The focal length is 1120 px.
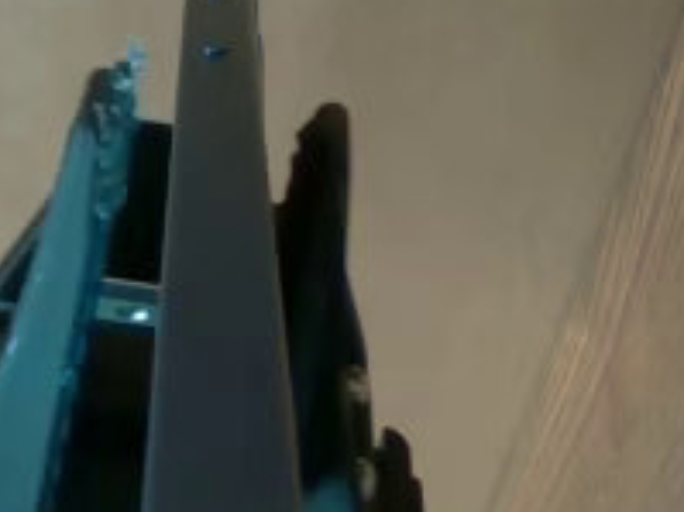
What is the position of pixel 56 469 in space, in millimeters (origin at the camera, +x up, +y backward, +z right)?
(-30, -158, -41)

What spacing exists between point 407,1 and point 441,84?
0.048m

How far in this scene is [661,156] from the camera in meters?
0.531

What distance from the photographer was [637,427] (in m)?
0.585

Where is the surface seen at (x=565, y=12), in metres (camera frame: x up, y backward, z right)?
(0.104, -0.480, 0.093)

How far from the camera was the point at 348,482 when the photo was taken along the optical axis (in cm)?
15.8

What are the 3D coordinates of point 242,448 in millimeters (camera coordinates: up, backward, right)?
(-14, -84, -8)

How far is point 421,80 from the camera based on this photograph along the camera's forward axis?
1.600 feet

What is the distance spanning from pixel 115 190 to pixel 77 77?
12.25 inches

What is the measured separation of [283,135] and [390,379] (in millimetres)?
196

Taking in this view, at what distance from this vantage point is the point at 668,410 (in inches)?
21.76

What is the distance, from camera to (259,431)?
0.085m

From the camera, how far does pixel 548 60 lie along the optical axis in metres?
0.497

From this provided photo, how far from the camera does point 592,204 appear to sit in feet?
1.870

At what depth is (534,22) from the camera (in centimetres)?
47.9
